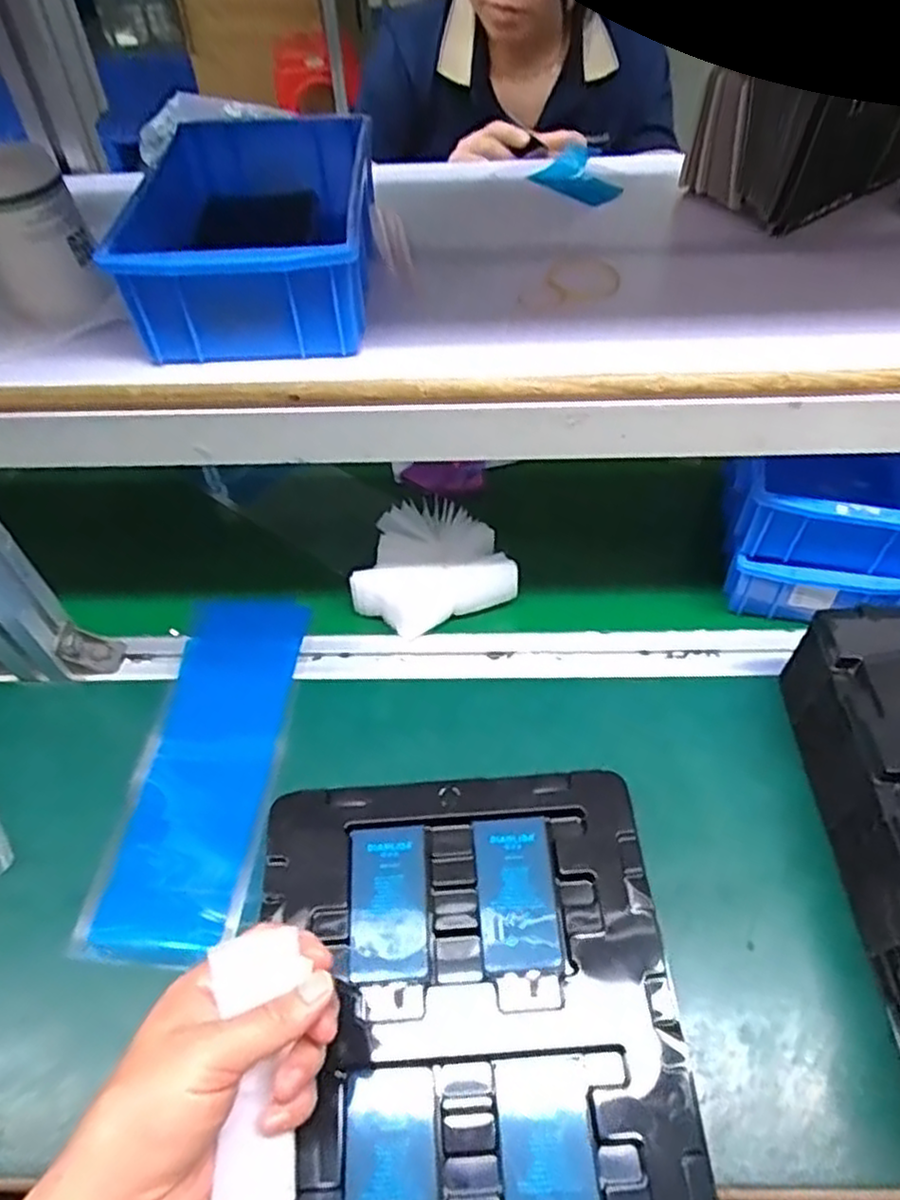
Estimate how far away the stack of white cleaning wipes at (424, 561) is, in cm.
58.5
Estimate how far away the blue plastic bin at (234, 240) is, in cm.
44.4
